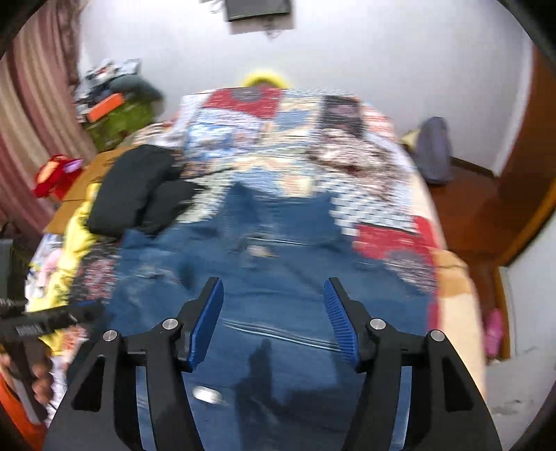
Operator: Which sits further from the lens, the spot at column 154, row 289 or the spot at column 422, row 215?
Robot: Out of the spot at column 422, row 215 and the spot at column 154, row 289, the one further from the camera is the spot at column 422, row 215.
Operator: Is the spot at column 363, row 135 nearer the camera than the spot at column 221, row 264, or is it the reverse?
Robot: For the spot at column 363, row 135 versus the spot at column 221, row 264, closer to the camera is the spot at column 221, row 264.
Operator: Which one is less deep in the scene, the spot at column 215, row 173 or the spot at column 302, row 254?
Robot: Looking at the spot at column 215, row 173 and the spot at column 302, row 254, the camera sits closer to the spot at column 302, row 254.
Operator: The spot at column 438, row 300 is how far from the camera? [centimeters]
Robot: From the viewpoint of this photo, the spot at column 438, row 300 is 23.9 centimetres away.
